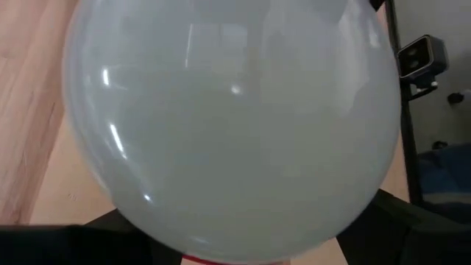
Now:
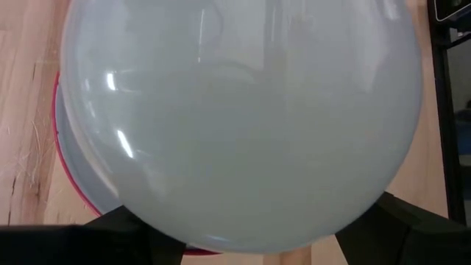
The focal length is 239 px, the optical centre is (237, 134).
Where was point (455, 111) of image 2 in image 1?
[419, 153]
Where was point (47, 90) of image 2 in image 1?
[42, 118]
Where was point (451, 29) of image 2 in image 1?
[411, 85]
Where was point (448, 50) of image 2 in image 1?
[409, 102]
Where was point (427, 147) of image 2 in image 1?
[395, 187]
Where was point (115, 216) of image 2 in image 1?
on the gripper
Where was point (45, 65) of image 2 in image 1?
[43, 93]
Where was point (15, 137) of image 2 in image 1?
[1, 162]
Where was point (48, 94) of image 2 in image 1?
[42, 121]
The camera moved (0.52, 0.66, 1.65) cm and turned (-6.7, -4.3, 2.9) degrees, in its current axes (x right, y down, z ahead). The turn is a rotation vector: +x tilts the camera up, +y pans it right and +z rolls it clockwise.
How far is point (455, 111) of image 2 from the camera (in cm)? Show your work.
Match in image 1: (419, 153)
Lens distortion: small
Without the rotation = (419, 153) rotated by (6.7, 4.3, -2.9) degrees = (449, 115)
Disparity in x = 449 − 455 = -6 px, too small to triangulate
Estimated depth ≈ 27.3 cm
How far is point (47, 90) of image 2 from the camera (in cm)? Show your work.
Match in image 1: (42, 118)
Lens distortion: small
Without the rotation = (42, 118) rotated by (6.7, 4.3, -2.9) degrees = (67, 100)
Disparity in x = 67 − 47 = 20 px
Pixels from centre = 67 − 237 = -170 px
Depth = (focal length × move right − pixels from centre × move ahead) / disparity = (239 × 0.52 − (-170) × 1.65) / 20 = (124.28 − (-280.5)) / 20 = 404.78 / 20 = 20.2 cm
